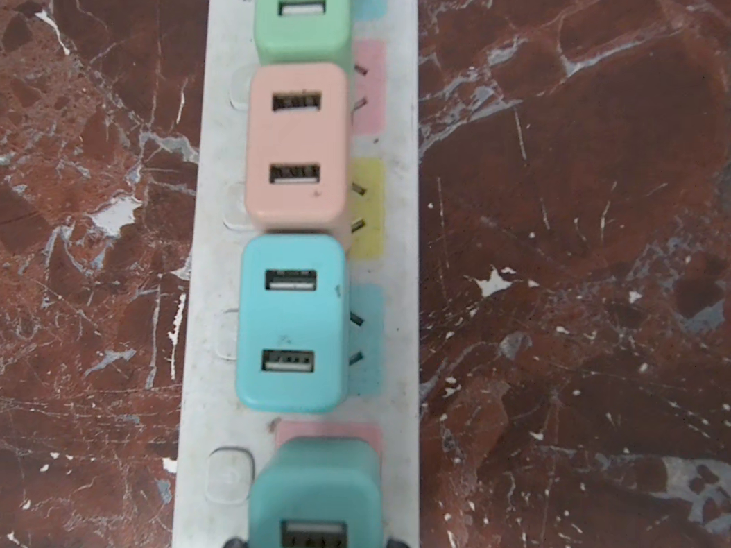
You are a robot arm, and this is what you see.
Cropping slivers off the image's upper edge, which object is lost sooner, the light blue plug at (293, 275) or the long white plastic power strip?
The light blue plug
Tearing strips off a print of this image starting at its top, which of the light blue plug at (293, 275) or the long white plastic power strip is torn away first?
The light blue plug
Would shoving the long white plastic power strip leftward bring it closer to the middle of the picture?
No
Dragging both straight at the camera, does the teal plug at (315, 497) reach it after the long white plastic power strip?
No
